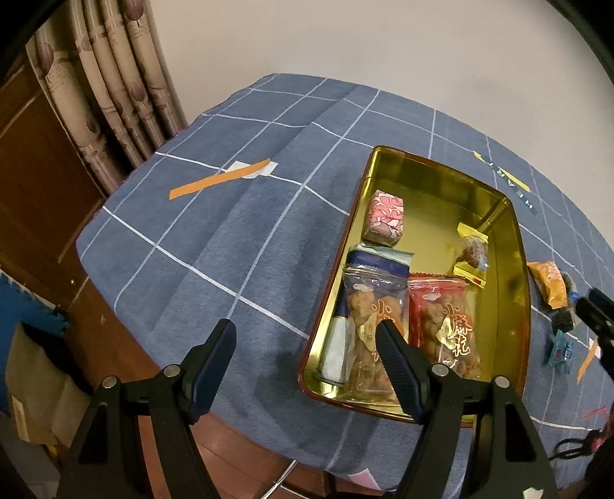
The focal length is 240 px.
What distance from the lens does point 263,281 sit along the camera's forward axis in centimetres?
19.4

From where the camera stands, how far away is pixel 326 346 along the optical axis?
0.159m

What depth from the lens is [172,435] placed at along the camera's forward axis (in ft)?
0.141

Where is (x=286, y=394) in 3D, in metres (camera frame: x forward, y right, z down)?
(0.157, -0.015, 0.099)

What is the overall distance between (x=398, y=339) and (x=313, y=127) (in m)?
0.304

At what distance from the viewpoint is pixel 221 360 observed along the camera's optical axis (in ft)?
0.290

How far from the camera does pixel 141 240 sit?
0.228 metres

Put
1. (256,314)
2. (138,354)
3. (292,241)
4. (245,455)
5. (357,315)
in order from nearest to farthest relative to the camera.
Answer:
(357,315) < (256,314) < (292,241) < (245,455) < (138,354)

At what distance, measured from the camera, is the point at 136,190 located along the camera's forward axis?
269 millimetres

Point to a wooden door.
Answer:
[34, 184]

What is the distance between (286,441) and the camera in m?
0.139

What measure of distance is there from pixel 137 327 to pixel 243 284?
0.389ft

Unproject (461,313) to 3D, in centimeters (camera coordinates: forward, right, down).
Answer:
(15.0, 11.9, 4.0)

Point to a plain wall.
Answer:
[383,46]

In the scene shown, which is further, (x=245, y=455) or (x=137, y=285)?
(x=245, y=455)

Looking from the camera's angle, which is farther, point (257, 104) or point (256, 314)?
point (257, 104)

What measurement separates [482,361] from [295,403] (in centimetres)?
17.3

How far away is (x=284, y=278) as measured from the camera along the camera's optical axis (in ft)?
0.639

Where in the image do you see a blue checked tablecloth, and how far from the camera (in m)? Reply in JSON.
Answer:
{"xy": [215, 238], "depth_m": 0.216}

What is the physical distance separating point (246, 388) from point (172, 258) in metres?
0.148
